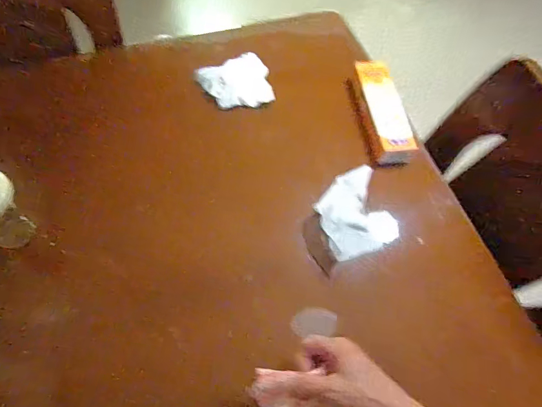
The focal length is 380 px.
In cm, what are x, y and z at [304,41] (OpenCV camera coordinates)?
(6.5, -33.7, 81.2)

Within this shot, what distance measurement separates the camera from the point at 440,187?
2.157 feet

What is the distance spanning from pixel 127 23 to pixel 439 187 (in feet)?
7.465

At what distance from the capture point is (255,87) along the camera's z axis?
0.707 m

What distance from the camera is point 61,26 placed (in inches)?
28.25

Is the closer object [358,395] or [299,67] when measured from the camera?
[358,395]

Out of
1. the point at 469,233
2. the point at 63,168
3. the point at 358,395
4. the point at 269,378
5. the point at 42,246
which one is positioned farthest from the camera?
the point at 63,168

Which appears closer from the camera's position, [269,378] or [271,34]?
[269,378]

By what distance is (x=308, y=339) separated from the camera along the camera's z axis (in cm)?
40.4

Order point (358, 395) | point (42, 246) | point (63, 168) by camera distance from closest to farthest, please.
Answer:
point (358, 395) → point (42, 246) → point (63, 168)

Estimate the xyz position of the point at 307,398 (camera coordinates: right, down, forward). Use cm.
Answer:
(3.4, 19.3, 38.1)

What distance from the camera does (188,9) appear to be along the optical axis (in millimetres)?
2476

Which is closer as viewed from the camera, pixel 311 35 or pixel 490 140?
pixel 490 140

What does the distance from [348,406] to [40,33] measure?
0.824 metres

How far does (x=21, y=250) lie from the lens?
54.1 centimetres

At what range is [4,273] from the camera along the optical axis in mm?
528

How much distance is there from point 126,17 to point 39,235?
2.118 m

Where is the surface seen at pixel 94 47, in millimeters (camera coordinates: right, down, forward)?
(-369, -325, 756)

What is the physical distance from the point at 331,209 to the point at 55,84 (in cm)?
61.4

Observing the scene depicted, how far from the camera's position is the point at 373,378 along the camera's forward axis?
375mm

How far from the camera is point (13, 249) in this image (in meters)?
0.533

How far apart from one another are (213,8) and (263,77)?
2158mm

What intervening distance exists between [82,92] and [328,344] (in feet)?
2.307
